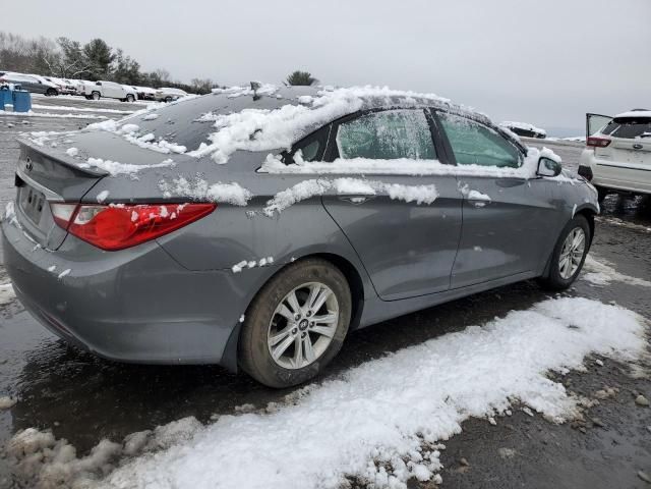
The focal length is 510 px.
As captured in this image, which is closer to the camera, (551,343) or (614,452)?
(614,452)

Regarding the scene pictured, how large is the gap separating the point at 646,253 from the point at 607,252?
54 centimetres

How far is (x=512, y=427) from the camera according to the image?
2604 mm

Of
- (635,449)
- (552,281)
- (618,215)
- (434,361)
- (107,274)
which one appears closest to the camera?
(107,274)

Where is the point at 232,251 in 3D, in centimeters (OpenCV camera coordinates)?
(-42, 3, 233)

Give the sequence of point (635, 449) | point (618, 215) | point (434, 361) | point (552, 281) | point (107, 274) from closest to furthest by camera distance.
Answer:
point (107, 274), point (635, 449), point (434, 361), point (552, 281), point (618, 215)

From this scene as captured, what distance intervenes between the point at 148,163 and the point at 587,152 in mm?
8497

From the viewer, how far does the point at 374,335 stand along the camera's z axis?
3492 millimetres

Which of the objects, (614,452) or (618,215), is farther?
(618,215)

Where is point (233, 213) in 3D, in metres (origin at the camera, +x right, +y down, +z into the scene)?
(-0.42, -0.14, 2.33)

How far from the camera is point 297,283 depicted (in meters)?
2.59

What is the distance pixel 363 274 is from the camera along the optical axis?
2.86m

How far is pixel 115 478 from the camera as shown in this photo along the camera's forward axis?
2047mm

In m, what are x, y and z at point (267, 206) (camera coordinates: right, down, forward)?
(-0.28, -0.18, 2.43)

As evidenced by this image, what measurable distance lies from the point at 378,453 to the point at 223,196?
1344 millimetres

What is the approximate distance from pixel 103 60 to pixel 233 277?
68.1 meters

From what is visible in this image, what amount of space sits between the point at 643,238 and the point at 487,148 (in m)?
4.89

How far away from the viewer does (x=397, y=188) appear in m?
2.96

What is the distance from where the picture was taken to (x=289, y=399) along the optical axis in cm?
266

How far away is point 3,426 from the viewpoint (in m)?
2.33

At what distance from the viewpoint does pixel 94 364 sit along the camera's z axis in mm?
2885

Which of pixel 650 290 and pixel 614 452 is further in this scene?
pixel 650 290

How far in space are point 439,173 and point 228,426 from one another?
194 centimetres
